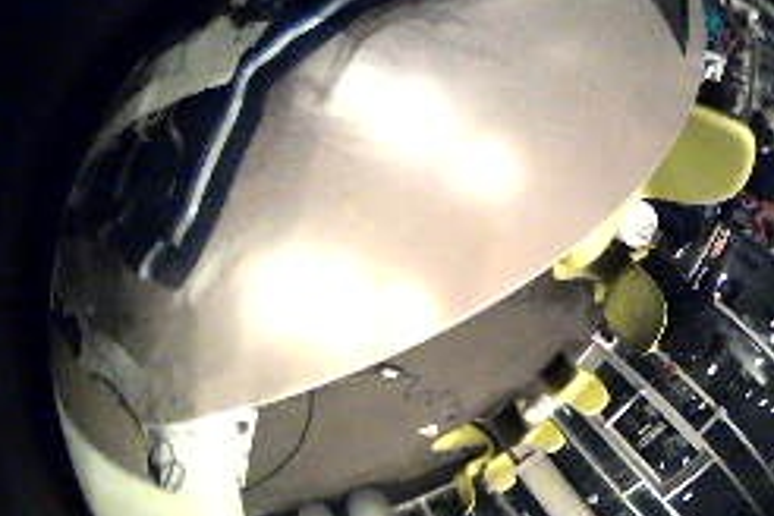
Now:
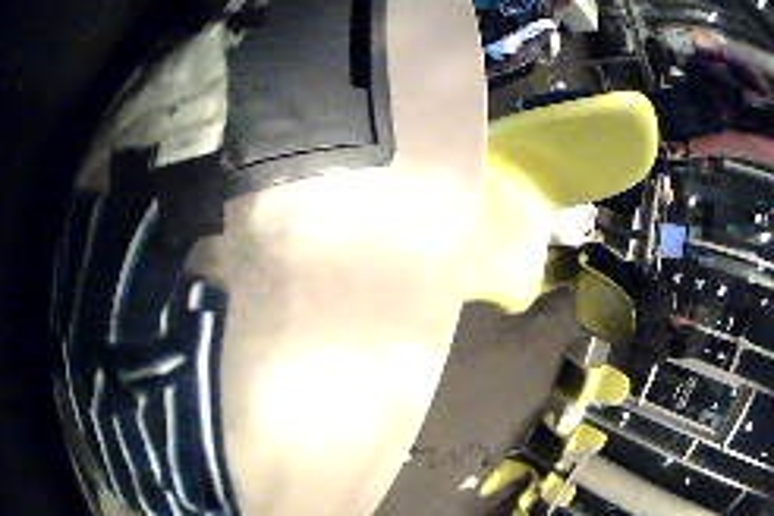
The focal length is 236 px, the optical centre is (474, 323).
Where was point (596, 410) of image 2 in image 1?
[563, 414]
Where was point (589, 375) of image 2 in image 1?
[577, 377]
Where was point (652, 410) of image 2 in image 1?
[614, 437]
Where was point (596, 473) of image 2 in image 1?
[539, 472]
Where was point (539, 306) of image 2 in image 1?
[563, 292]
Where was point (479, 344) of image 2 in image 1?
hidden
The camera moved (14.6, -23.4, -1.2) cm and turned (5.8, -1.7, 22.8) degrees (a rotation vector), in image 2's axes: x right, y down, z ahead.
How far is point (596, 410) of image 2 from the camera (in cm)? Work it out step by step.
Same point in image 1: (563, 414)
Lens distortion: too large to triangulate
Estimated depth ≈ 352.3 cm
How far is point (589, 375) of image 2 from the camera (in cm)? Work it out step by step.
Same point in image 1: (577, 377)
Lens distortion: too large to triangulate
Estimated depth ≈ 236.1 cm
